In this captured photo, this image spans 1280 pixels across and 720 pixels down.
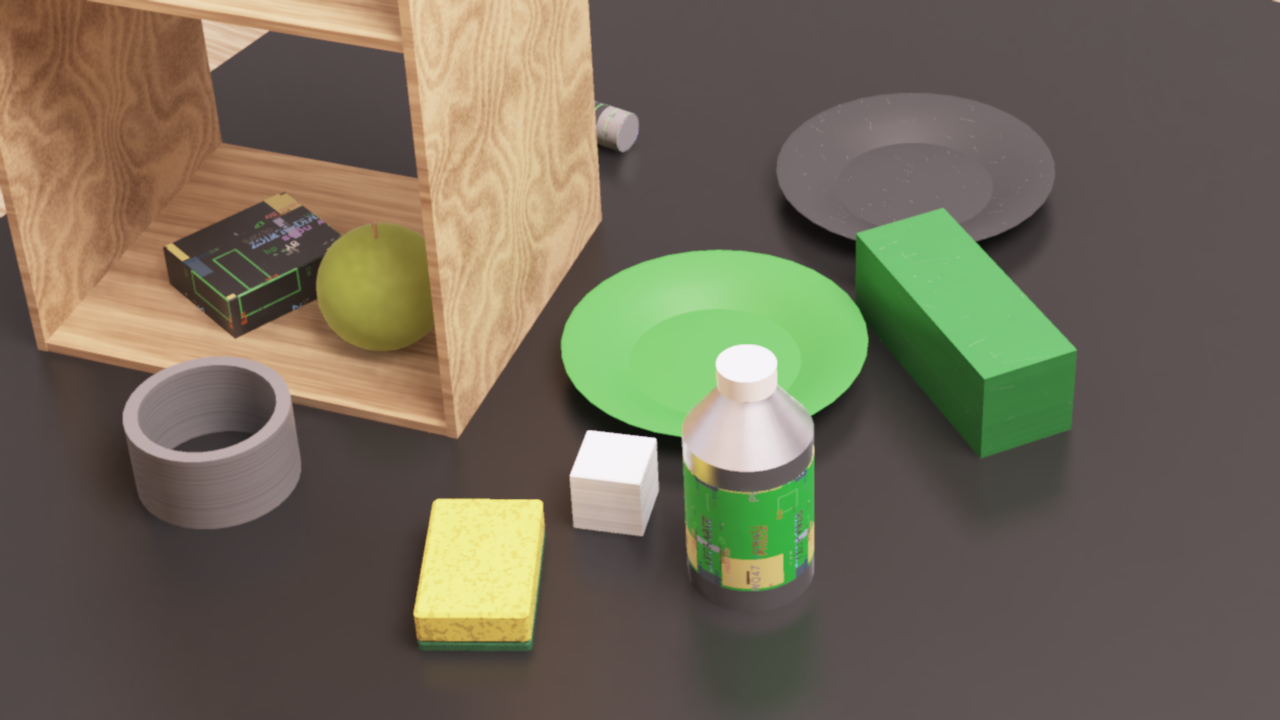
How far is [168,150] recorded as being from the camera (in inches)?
65.51

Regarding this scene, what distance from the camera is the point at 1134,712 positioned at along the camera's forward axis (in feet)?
4.27

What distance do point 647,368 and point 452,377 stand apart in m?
0.12

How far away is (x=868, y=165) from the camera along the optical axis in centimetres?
168.1

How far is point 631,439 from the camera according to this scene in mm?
1423

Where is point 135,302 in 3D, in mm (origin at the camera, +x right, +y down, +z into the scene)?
(-305, -35, 1595)

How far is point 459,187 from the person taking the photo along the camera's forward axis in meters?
1.42

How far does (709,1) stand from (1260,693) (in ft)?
2.42

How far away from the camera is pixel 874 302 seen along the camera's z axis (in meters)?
1.54

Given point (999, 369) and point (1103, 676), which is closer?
point (1103, 676)

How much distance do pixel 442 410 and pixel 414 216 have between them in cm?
19.6

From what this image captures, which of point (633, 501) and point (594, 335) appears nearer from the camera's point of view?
point (633, 501)

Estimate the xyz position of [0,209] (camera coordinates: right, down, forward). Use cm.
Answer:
(-72.9, -17.2, 301.2)

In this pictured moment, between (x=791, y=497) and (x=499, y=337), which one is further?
(x=499, y=337)

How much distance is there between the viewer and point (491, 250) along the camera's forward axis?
4.872ft

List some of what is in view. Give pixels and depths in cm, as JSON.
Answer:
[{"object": "plate", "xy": [915, 164], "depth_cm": 168.0}]

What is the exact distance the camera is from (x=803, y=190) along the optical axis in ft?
5.40

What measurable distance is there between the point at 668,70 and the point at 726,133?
0.290 ft
